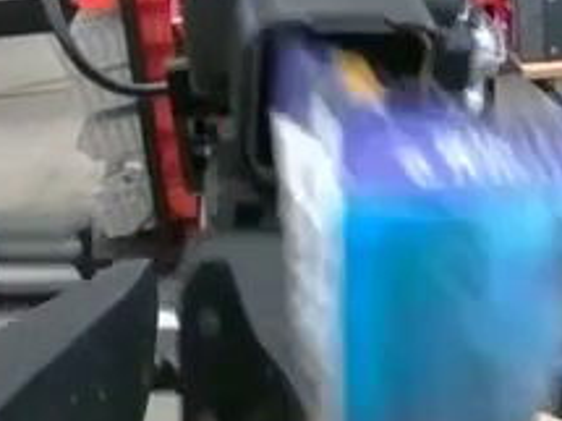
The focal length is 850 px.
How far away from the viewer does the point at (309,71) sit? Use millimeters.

200 mm

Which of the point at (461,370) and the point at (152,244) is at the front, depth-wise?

the point at (461,370)

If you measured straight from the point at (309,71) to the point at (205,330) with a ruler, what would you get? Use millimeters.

65 mm

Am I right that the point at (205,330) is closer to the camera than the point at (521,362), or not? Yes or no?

no

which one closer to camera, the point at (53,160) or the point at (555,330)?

the point at (555,330)

